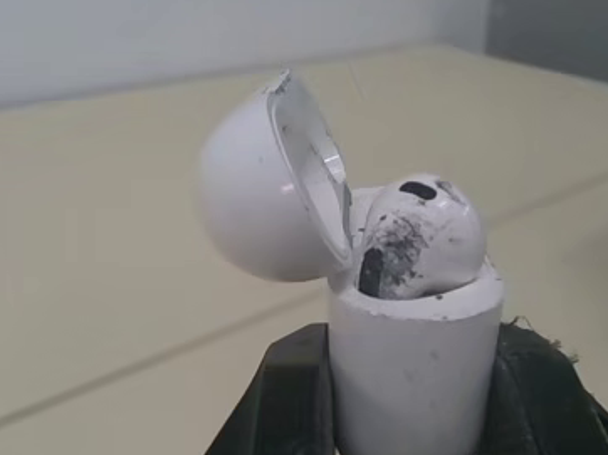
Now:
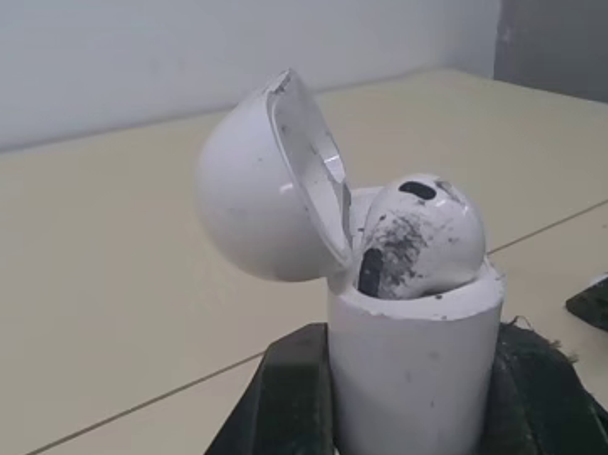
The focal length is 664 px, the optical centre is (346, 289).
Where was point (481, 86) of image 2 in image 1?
[472, 62]
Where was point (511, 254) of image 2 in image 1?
[502, 227]
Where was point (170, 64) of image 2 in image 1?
[150, 23]
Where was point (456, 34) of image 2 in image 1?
[447, 6]
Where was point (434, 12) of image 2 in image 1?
out of view
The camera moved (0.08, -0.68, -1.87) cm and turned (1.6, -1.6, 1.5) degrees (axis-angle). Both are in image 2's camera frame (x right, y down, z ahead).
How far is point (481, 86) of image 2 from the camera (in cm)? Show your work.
Same point in image 1: (472, 62)
Lens distortion: small
Corrected for the turn = (472, 62) rotated by (-1.6, 1.6, -1.5) degrees = (484, 78)
Parallax in y = 78 − 86 = -8 px, too small to triangulate
Depth by eye ≈ 81.5 cm
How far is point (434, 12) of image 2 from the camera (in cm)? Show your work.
Same point in image 1: out of view, so can't triangulate
Depth by eye ≈ 84.6 cm
